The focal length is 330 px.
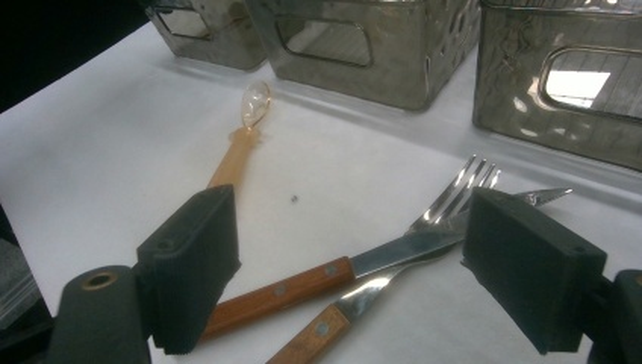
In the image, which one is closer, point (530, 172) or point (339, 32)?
point (530, 172)

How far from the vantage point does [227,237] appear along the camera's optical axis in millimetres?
88

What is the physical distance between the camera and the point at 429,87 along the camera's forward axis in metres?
0.214

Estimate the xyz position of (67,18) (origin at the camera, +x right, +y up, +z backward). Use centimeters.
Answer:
(-37.2, 24.0, -48.1)

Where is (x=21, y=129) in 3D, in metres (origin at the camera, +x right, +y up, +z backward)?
(-0.344, 0.060, -0.376)

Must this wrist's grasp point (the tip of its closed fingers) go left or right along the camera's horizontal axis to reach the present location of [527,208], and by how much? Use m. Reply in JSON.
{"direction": "right", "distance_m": 0.042}

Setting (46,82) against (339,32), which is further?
(46,82)

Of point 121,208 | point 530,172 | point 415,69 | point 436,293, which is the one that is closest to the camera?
point 436,293

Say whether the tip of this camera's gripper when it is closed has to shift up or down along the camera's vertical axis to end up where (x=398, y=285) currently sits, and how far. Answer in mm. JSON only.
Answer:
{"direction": "down", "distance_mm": 43}

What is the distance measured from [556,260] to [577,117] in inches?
5.12

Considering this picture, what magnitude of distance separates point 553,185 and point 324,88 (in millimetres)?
173

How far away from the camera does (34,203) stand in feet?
0.922

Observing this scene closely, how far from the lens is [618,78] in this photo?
0.138 meters

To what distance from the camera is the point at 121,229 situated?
234mm

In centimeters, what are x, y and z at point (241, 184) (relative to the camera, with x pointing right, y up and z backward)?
(-5.5, -0.2, -23.0)

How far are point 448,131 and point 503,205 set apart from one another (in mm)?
139

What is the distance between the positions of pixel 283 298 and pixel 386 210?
2.90 inches

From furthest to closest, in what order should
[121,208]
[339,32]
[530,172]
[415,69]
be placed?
[121,208] > [339,32] > [415,69] > [530,172]

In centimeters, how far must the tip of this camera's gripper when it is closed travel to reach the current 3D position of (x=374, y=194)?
8.6

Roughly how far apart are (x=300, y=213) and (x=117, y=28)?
0.525 metres

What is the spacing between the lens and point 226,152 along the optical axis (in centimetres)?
25.7

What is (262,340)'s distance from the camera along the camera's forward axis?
0.159 m

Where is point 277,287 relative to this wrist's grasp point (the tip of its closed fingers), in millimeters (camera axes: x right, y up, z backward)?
(-30, -45, -48)

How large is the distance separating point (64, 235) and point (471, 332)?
279 mm

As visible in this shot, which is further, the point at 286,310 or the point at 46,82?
the point at 46,82

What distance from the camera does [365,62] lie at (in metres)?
0.222

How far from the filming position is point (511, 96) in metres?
0.172
